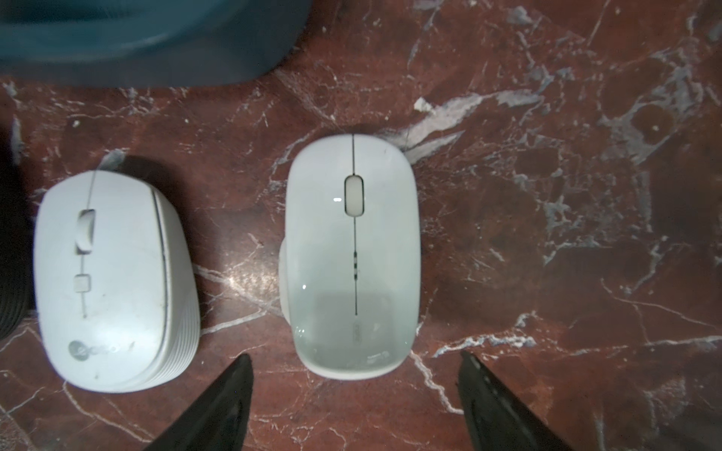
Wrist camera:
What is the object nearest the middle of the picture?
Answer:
It is a white computer mouse.
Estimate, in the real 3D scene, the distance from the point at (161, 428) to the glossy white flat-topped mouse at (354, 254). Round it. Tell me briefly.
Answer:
I'd say 6 inches.
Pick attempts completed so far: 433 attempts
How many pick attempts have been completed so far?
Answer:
433 pick attempts have been completed so far.
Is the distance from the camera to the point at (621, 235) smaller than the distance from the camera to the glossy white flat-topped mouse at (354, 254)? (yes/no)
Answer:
no
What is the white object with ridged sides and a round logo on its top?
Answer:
A computer mouse
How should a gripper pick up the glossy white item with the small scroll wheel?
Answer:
Grip it gently by its two long sides, without pressing the buttons or wheel.
